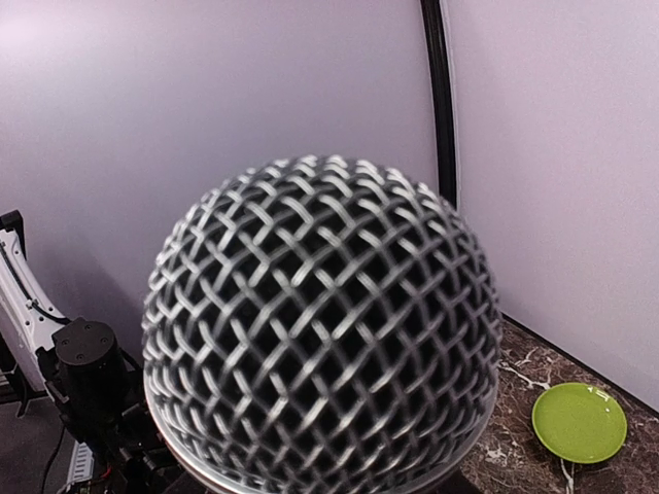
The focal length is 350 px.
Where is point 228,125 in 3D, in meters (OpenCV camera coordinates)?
(-0.155, -0.207, 0.556)

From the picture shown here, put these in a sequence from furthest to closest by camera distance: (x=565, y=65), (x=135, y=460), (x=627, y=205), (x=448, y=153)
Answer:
(x=448, y=153) → (x=565, y=65) → (x=627, y=205) → (x=135, y=460)

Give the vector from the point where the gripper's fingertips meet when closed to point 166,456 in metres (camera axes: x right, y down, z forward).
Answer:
(-0.120, 0.110, 0.130)

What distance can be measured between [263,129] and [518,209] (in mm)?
488

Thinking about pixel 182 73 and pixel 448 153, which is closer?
pixel 182 73

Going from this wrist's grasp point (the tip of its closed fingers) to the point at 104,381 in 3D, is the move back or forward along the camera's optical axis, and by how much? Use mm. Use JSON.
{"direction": "forward", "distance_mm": 145}

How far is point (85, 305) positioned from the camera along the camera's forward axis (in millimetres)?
544

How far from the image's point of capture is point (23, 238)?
0.365m

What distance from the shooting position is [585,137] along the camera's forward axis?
413 mm

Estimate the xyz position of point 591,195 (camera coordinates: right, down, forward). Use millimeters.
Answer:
(418, -82, 429)

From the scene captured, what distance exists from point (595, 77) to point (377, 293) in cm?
55.8

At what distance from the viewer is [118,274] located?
0.556 m

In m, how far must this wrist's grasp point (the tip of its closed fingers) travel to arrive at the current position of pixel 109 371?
0.233

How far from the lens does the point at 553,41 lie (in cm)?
40.3

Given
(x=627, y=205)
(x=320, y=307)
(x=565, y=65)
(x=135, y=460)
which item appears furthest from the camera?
(x=565, y=65)

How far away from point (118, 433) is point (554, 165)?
68.1 cm

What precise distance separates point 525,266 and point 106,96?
80.1 cm

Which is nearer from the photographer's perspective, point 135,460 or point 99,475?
point 135,460

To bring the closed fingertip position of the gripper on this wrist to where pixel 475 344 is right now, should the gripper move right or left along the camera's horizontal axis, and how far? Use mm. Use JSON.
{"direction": "right", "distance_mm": 28}

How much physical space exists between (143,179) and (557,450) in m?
0.735

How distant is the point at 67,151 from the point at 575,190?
0.825 meters

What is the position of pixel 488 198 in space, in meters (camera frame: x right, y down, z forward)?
(0.340, -0.101, 0.654)

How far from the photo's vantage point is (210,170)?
56.9 cm

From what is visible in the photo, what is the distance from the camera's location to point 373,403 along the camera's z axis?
0.052 meters

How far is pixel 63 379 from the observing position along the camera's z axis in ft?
0.781

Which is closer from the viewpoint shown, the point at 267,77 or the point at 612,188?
the point at 612,188

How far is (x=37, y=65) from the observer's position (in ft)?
1.287
